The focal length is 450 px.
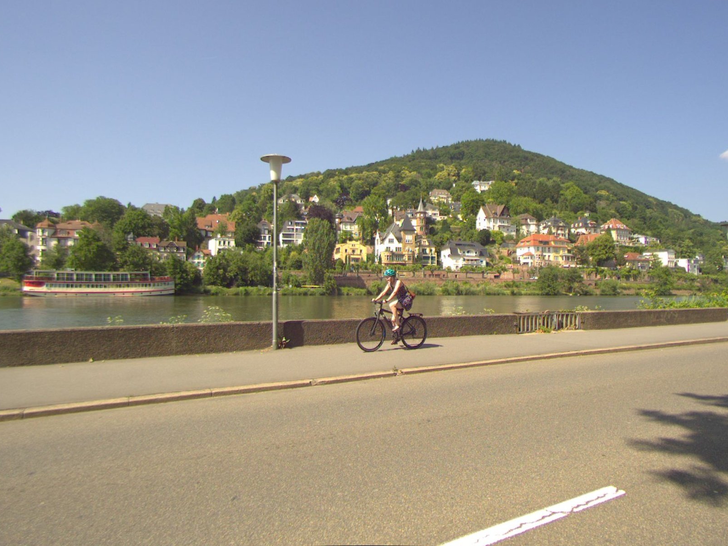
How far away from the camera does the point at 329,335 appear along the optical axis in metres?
10.4

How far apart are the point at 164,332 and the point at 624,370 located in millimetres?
8478

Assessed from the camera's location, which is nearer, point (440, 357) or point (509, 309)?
point (440, 357)

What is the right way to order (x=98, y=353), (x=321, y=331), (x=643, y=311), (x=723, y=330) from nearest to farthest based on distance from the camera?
(x=98, y=353) < (x=321, y=331) < (x=723, y=330) < (x=643, y=311)

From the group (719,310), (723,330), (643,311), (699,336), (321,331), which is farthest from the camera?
(719,310)

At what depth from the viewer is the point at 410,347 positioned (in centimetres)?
970

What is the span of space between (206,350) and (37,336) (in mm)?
2765

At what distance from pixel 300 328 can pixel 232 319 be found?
151 cm

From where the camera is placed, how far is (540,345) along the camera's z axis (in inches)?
407

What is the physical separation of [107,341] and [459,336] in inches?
315

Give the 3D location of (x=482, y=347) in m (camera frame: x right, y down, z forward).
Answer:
(2.66, 1.61, 9.97)

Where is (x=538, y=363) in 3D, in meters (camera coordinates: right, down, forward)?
(3.38, 1.68, 8.61)

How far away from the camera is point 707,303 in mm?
19244

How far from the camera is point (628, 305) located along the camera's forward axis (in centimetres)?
1691

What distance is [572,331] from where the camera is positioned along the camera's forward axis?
13269mm

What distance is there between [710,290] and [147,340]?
2679 centimetres

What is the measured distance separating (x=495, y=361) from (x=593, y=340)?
169 inches

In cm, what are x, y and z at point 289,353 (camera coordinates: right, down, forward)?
(-148, 153, 890)

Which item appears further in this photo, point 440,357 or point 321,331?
point 321,331

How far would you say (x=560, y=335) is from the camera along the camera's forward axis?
12.4 metres

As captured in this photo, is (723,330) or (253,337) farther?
(723,330)

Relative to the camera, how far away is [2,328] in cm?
747

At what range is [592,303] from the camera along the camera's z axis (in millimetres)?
17160
